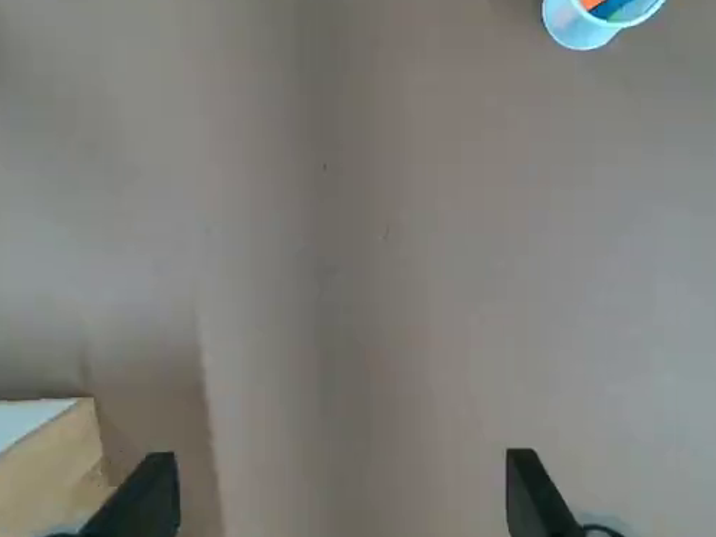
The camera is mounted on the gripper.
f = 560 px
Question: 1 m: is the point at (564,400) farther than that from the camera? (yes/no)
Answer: no

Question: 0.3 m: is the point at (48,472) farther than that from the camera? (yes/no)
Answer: yes

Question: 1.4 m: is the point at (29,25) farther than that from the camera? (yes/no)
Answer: no

